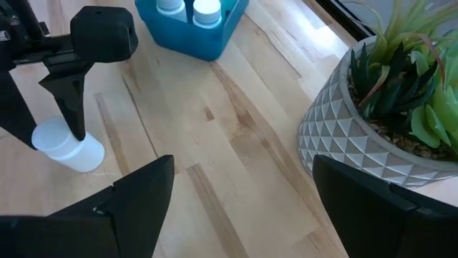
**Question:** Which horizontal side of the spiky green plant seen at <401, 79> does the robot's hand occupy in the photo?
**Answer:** left

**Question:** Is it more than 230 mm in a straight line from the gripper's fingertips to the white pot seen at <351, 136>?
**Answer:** no

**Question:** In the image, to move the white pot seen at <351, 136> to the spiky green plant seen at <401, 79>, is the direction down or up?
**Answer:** up

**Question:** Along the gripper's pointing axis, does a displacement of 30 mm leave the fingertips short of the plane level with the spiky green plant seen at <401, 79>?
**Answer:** yes

